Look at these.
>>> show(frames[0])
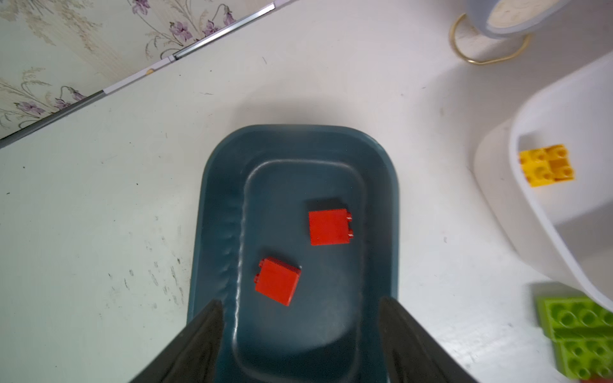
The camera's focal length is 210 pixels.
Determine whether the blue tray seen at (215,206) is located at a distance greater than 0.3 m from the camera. no
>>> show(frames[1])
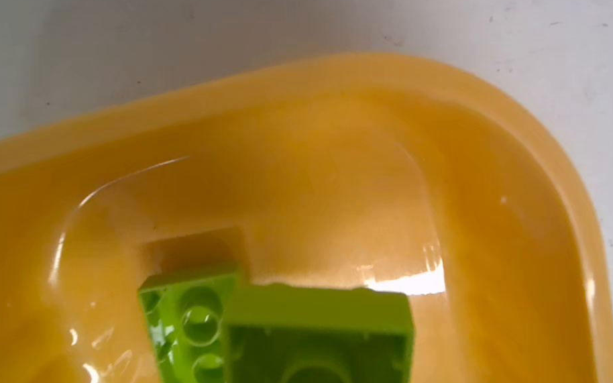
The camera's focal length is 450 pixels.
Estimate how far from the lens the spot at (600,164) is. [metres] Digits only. 0.153
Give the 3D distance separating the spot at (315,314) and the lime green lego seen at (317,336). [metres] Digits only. 0.003
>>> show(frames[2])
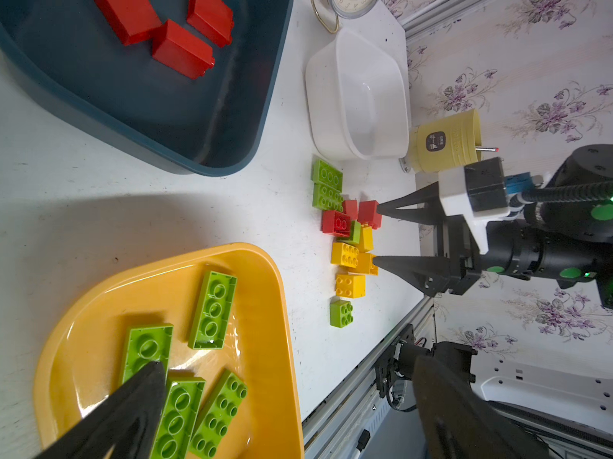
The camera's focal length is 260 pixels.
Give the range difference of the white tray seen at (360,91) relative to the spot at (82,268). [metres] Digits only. 0.324
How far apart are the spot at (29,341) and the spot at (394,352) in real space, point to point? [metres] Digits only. 0.571
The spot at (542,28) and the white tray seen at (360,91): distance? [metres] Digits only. 0.492
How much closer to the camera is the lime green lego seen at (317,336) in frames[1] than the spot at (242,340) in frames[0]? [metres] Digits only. 0.156
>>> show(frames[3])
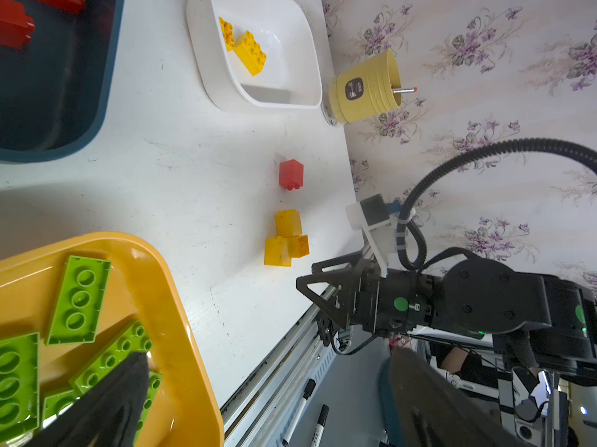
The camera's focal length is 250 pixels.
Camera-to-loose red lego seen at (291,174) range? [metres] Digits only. 0.439
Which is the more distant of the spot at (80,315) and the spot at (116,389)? spot at (80,315)
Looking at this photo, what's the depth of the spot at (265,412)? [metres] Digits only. 0.382
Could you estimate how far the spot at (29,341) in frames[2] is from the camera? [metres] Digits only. 0.153
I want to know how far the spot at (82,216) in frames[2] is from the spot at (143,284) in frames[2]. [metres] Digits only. 0.063
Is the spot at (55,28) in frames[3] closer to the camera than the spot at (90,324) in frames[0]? yes
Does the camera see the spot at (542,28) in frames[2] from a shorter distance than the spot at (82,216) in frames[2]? no
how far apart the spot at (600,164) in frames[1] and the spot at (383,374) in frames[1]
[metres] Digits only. 0.123
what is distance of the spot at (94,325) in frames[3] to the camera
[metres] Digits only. 0.195
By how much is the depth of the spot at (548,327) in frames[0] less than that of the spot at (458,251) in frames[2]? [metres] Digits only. 0.084
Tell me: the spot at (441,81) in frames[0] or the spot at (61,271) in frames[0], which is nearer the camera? spot at (441,81) in frames[0]
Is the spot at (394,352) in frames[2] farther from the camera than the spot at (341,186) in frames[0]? yes
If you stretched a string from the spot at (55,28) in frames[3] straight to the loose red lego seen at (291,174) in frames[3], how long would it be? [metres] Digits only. 0.322
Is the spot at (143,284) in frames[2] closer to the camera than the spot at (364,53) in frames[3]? yes
